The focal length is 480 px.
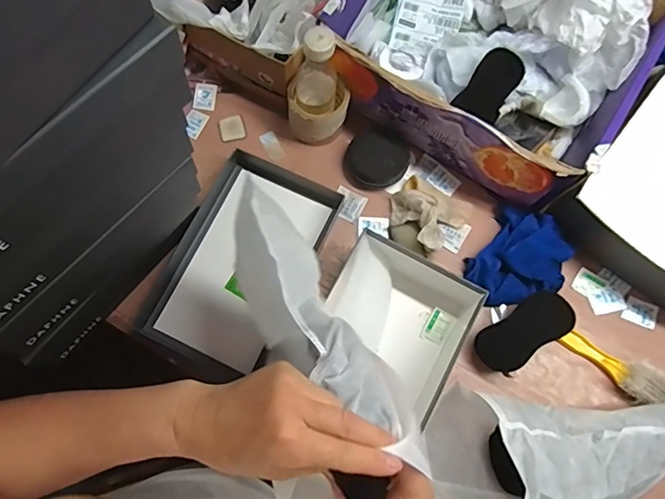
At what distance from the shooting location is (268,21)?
69.6cm

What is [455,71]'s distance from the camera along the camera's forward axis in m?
0.732

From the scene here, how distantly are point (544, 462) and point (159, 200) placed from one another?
0.495m

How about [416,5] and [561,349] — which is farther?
[416,5]

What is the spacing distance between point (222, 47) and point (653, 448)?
778mm

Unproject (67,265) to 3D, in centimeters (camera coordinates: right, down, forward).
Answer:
(-28.0, 1.7, 48.6)

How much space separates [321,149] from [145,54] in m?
0.423

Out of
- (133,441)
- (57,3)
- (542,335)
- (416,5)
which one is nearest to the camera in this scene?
(57,3)

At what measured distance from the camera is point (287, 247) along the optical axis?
45.4cm

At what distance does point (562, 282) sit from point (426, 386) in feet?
0.794

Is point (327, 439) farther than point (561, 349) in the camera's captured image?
No

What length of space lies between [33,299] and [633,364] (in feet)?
2.453

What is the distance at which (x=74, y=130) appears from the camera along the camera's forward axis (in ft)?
1.141

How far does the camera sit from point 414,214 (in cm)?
72.0

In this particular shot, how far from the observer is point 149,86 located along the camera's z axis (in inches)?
14.84

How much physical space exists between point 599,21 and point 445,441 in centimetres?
56.3

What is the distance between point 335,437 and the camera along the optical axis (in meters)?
0.304

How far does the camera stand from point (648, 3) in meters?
0.716

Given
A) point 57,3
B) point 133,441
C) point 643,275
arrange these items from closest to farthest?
1. point 57,3
2. point 133,441
3. point 643,275

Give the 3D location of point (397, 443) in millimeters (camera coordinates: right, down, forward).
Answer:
(43, 130, 328)

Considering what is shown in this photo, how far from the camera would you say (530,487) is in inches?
18.90

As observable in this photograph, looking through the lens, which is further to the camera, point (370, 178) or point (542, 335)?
point (370, 178)

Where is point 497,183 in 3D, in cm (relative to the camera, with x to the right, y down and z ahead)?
(23.8, -9.6, 73.1)
